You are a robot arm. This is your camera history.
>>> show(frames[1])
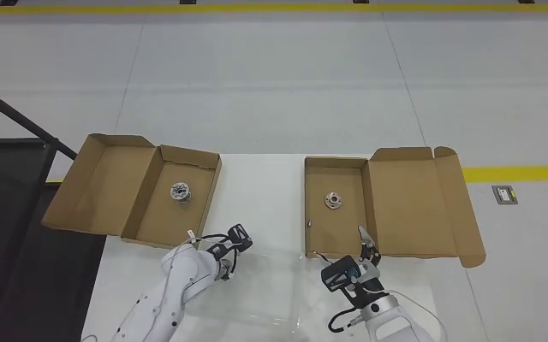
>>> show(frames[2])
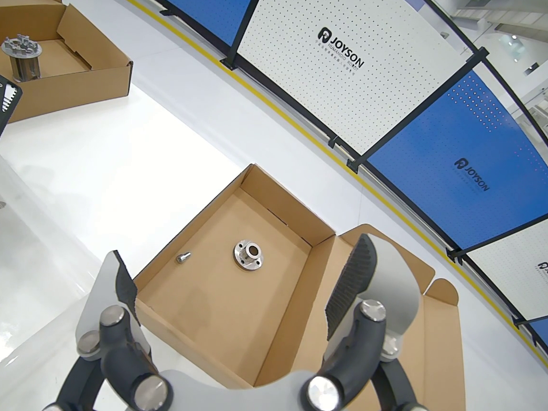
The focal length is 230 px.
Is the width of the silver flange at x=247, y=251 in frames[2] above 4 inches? no
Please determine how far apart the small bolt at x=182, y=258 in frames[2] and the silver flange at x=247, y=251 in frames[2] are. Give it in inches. 4.1 inches
